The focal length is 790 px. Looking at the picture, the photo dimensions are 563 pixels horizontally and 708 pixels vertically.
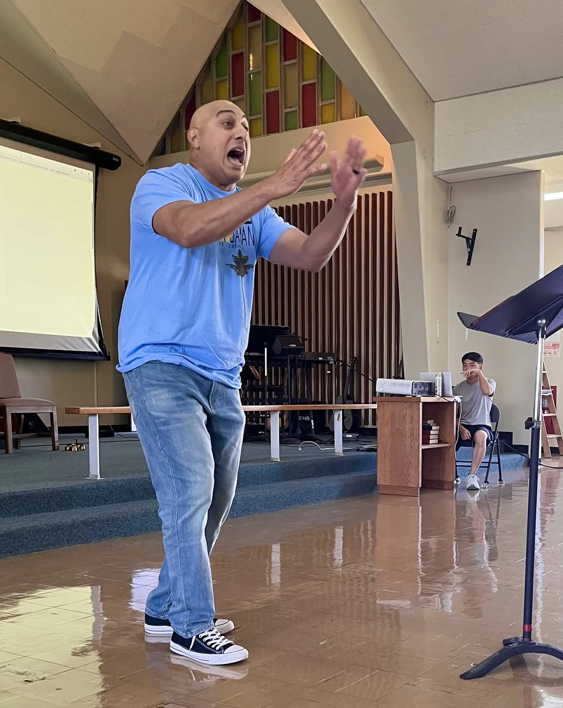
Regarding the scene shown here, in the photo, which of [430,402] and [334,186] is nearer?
[334,186]

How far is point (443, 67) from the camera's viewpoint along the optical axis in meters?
7.30

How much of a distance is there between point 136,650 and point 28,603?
0.73m

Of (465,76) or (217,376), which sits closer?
(217,376)

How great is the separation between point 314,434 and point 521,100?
13.4 feet

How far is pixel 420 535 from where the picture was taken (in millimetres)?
4129

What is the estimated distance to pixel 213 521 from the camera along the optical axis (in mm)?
2223

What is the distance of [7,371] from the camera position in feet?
23.2

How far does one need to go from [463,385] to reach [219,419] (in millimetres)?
4748

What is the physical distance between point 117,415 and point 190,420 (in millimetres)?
8296

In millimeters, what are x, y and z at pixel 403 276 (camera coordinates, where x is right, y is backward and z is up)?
(1215, -7832, 767)

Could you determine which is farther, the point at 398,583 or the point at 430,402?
the point at 430,402

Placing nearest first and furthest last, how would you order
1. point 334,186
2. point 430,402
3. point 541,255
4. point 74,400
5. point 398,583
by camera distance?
point 334,186 → point 398,583 → point 430,402 → point 541,255 → point 74,400

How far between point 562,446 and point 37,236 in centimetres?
665

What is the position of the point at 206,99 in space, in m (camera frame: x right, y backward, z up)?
(-1.01, -10.63, 3.43)

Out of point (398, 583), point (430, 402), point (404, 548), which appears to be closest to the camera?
point (398, 583)

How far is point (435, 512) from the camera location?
5000 millimetres

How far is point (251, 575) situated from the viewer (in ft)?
10.4

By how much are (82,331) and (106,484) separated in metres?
5.16

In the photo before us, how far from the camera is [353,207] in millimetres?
2059

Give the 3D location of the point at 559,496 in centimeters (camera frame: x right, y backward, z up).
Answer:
(203, -577, -104)

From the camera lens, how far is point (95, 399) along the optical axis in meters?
9.80

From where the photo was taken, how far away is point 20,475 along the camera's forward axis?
190 inches
